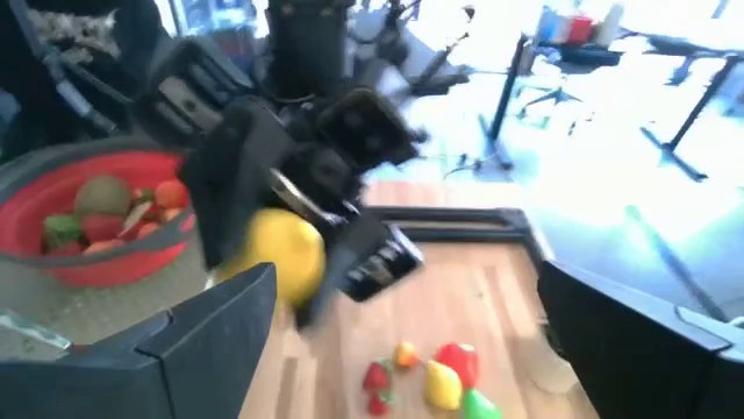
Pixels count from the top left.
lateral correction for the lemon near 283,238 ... left by 0.051 m
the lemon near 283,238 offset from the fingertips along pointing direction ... 0.049 m
